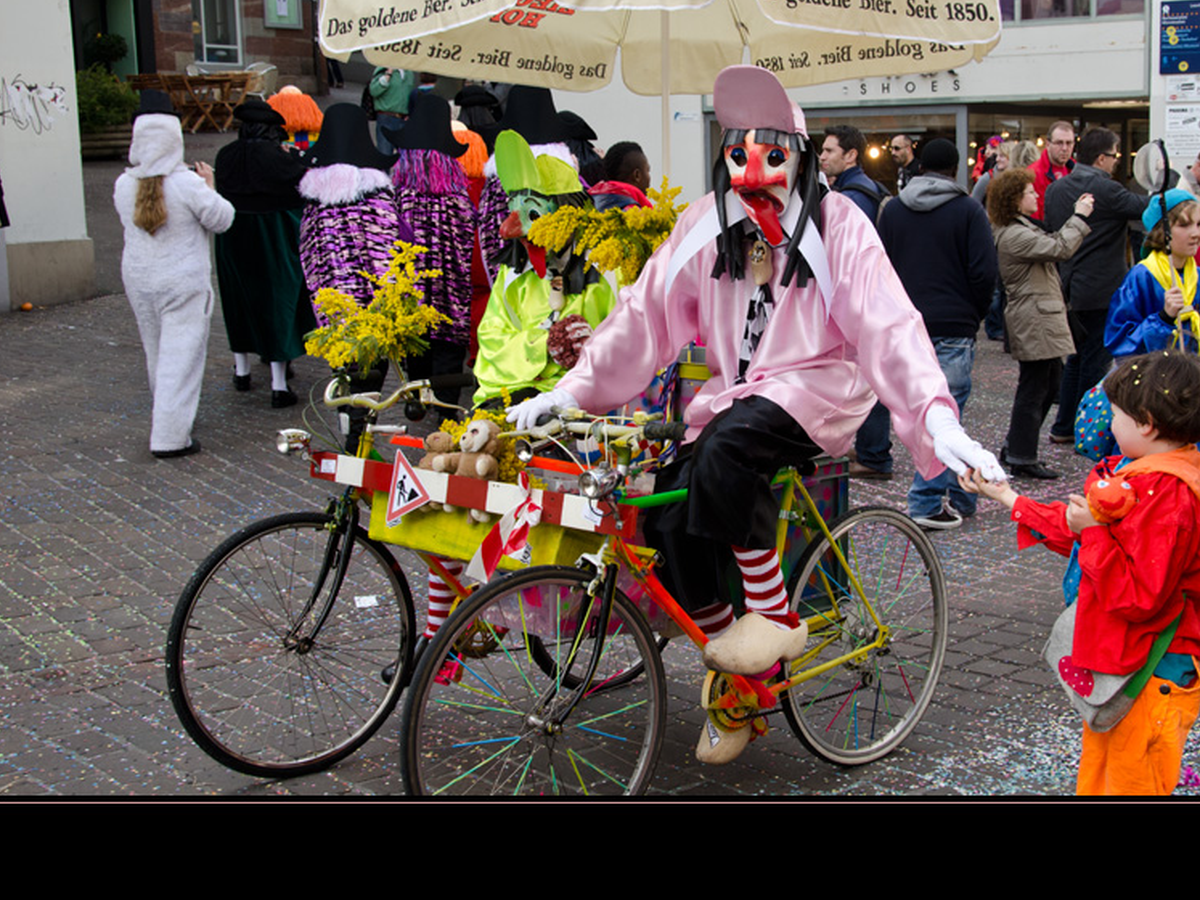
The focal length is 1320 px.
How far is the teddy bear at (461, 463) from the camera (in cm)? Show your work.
Endpoints: (477, 418), (477, 522)
Actual size ≈ 26.8 cm
Apparent size = 522 - 418 = 104 px
Depth = focal length · actual size / apparent size = 1320 · 26.8 / 104 = 340.2 cm
